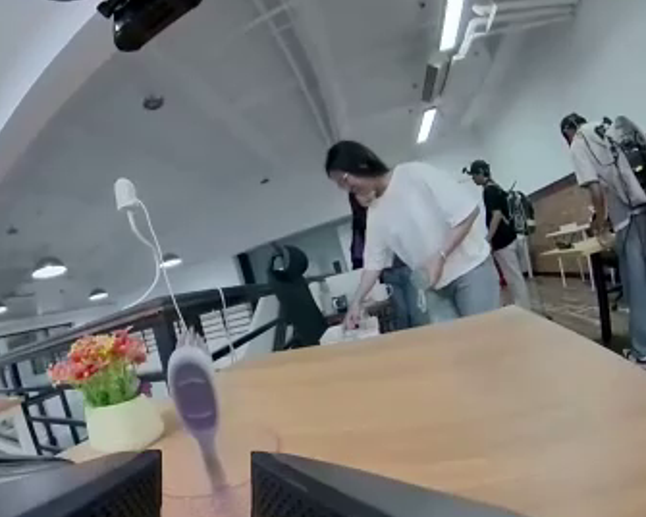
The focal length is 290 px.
Prompt: Tell me the distance between the camera and the point at (290, 51).
Response: about 291.9 centimeters

Prompt: Depth reading at the point at (166, 303)?
Response: about 74.5 centimeters

Prompt: how far away is the point at (342, 99) from the camera in this shot
Response: about 430.0 centimeters

Prompt: Which object, the point at (463, 344) or the point at (429, 380), has more distance to the camera?
Response: the point at (463, 344)

